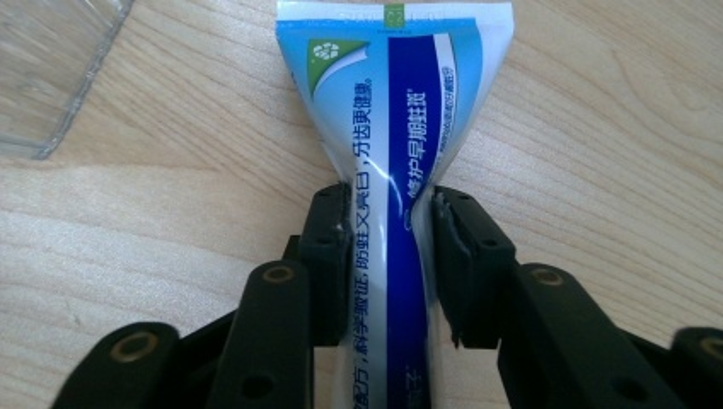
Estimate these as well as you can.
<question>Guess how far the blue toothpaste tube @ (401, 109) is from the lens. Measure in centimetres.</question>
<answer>8</answer>
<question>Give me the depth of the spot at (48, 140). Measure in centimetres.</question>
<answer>10</answer>
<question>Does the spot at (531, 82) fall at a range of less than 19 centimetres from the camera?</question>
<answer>yes</answer>
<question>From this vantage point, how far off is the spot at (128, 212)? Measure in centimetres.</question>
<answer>10</answer>
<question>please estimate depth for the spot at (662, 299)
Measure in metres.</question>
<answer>0.13</answer>
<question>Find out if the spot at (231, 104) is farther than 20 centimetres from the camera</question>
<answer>no</answer>
